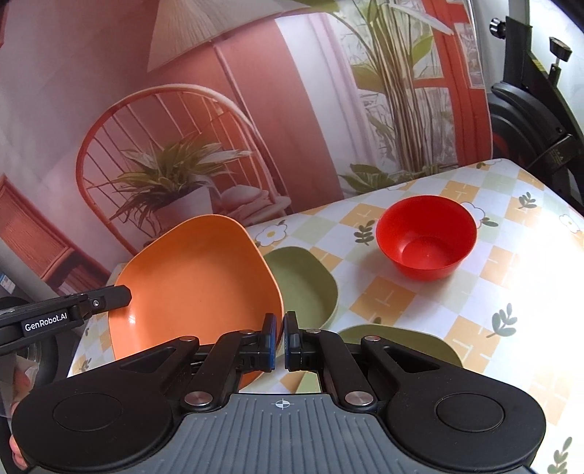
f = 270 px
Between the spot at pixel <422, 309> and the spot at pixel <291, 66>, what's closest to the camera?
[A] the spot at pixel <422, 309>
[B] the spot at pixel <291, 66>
A

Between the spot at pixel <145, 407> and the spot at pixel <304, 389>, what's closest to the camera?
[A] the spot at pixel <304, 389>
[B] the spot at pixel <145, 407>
B

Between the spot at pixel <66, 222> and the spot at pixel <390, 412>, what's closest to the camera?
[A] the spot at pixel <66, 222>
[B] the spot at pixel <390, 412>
B

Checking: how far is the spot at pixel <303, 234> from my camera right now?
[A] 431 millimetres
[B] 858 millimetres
A

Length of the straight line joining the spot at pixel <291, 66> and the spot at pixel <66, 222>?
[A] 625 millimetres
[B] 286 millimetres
A

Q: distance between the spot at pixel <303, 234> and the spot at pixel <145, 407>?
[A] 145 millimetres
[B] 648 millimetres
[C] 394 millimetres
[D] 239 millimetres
C

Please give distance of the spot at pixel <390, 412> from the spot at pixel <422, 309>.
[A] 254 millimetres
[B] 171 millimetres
A

